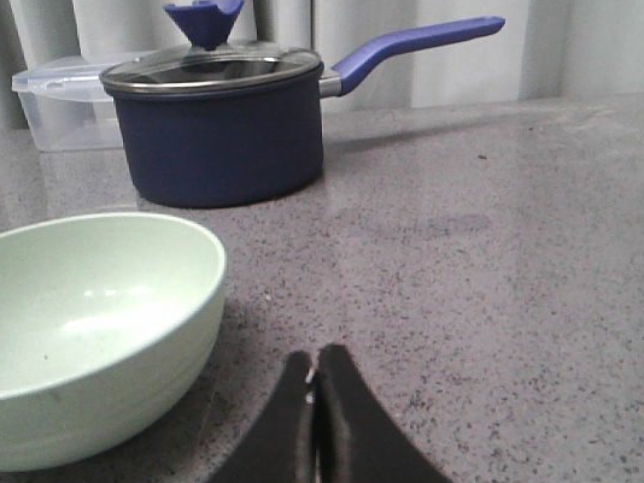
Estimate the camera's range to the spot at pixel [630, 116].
58.1 cm
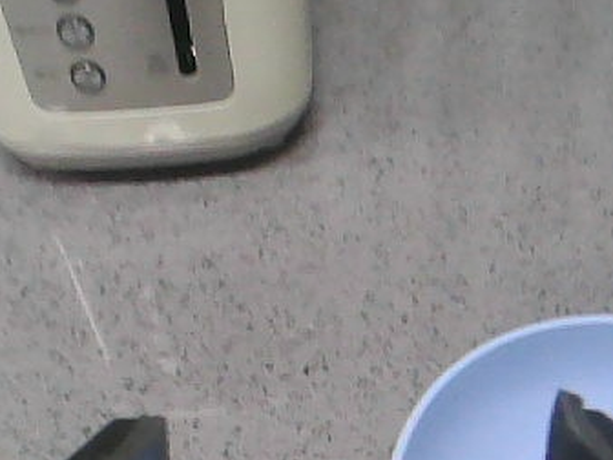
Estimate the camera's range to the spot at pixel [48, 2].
35.0 cm
